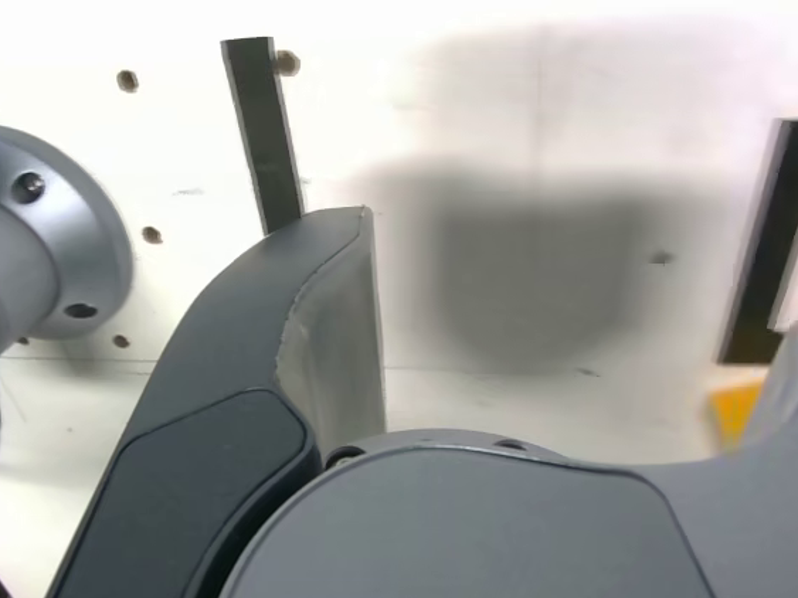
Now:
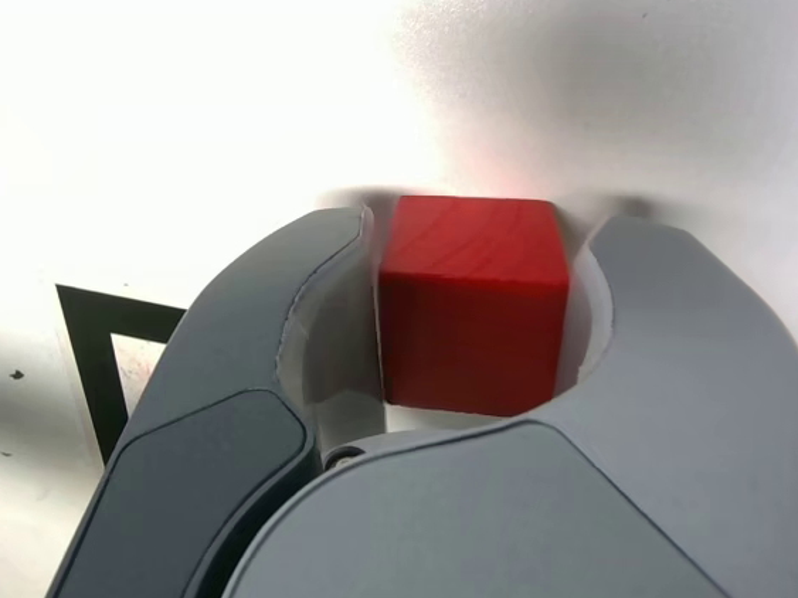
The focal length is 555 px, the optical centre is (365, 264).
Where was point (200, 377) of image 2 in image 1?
on the gripper
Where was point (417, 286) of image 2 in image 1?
out of view
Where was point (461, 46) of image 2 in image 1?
out of view
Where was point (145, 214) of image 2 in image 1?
out of view
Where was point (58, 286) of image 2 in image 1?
[784, 124]
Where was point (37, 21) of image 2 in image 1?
out of view
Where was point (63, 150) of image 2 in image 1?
out of view
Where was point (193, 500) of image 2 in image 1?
on the gripper
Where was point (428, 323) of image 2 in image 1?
out of view
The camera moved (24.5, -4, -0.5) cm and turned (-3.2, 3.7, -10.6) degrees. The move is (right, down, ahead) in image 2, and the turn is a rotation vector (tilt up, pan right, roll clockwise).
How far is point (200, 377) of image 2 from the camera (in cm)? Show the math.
In image 1: it moves with the camera, so can't triangulate
Depth ≈ 7.9 cm
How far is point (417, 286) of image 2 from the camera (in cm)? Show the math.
In image 1: out of view, so can't triangulate
Depth ≈ 11.6 cm
